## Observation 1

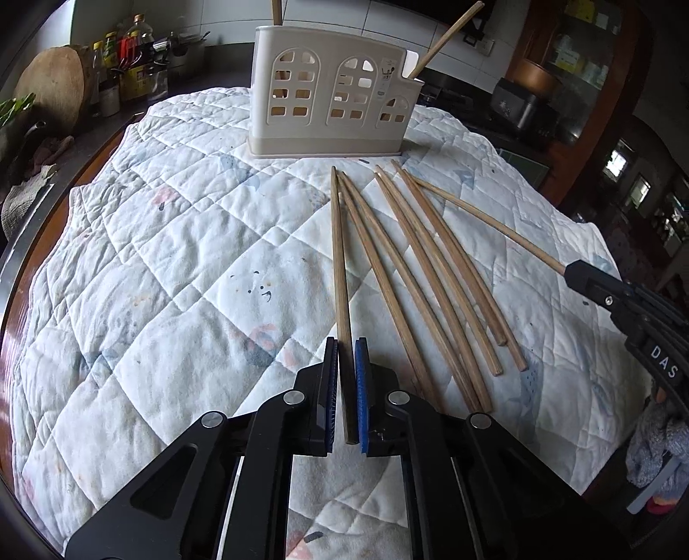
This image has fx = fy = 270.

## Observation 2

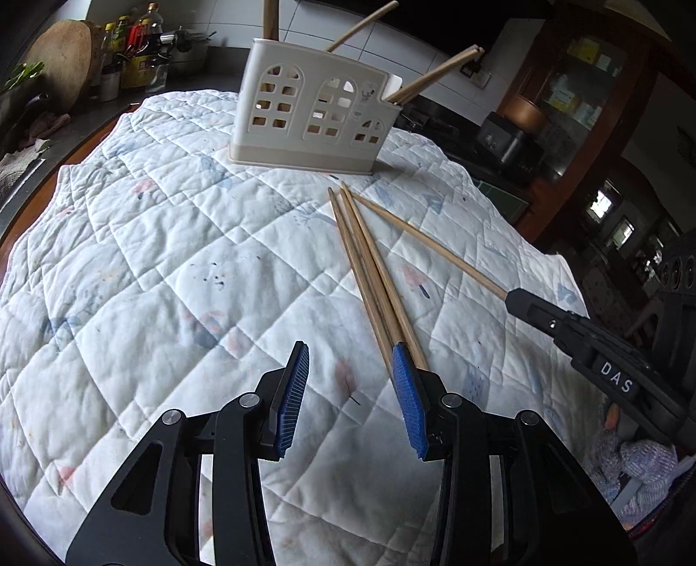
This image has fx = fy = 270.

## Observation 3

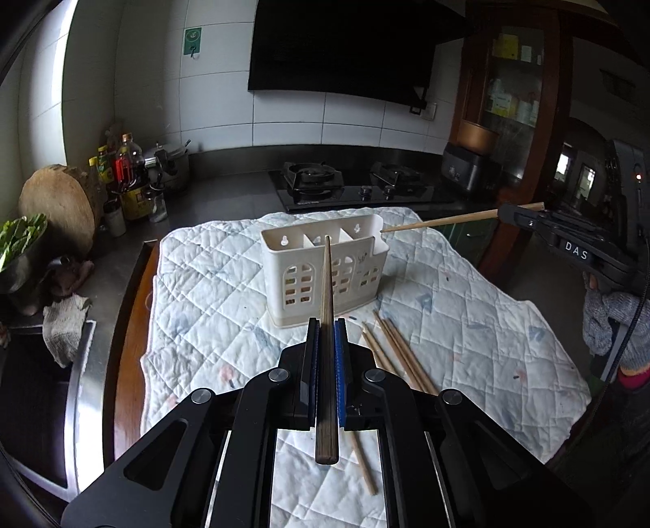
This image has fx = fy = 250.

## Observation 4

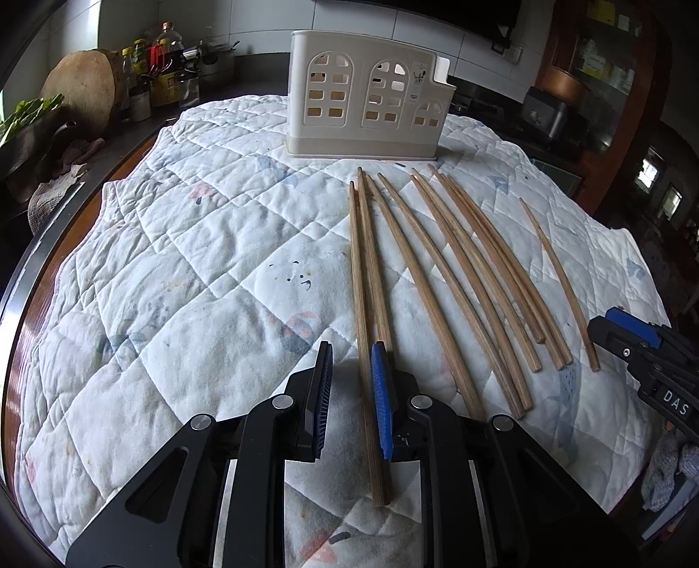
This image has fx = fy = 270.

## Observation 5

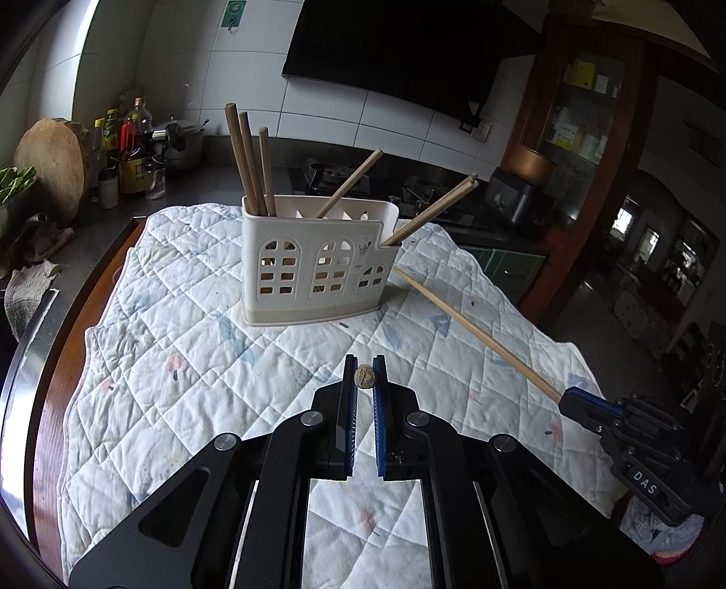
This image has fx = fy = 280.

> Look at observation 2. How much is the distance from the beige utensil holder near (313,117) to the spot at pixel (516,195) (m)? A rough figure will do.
1.10m
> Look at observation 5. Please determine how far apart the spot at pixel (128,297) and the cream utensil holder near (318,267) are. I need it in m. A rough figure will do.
0.29m
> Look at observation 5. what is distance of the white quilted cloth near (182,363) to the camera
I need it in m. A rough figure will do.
0.25m
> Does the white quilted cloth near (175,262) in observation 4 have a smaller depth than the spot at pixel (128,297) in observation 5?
yes
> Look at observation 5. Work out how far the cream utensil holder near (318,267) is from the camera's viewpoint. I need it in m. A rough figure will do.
0.31m
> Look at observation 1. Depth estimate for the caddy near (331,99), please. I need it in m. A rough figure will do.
0.22m
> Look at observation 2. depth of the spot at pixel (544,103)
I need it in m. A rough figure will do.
0.92m
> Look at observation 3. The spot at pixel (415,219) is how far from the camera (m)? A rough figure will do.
0.74m
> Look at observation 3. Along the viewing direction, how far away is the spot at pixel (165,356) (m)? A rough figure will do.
0.29m
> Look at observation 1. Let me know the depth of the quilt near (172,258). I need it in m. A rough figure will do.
0.16m
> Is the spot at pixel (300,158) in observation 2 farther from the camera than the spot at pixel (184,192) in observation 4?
yes
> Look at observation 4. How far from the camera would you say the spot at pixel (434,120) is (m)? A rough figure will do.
0.27m
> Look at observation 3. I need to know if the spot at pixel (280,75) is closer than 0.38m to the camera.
no
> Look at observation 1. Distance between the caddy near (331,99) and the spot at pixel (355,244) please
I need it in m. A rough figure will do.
0.16m
